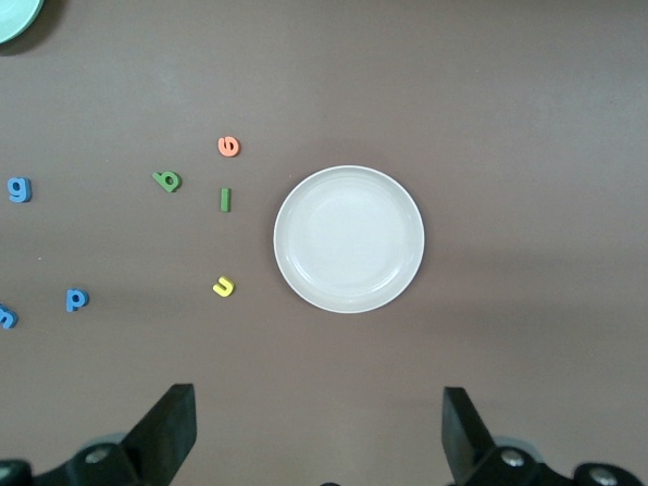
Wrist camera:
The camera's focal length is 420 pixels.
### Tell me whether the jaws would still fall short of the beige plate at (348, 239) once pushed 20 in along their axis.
no

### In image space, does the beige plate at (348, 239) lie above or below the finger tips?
above

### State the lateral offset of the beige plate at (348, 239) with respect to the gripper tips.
0.012 m to the right

